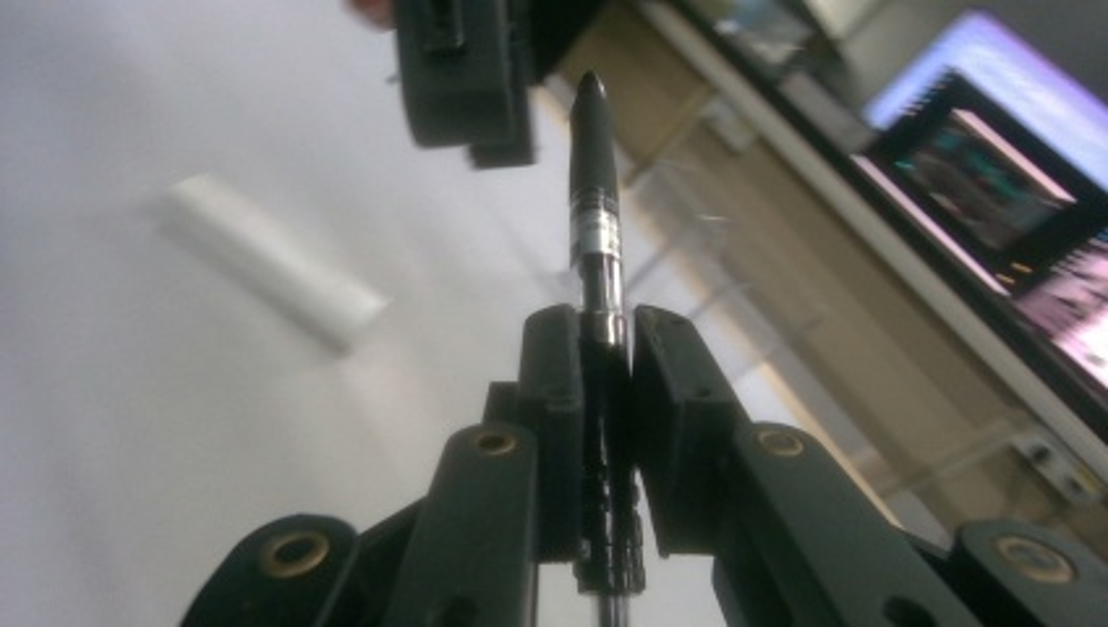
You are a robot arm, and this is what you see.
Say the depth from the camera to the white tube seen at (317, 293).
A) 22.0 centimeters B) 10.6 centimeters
A
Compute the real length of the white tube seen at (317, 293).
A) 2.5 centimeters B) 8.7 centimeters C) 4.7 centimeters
B
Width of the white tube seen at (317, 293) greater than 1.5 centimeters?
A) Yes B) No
A
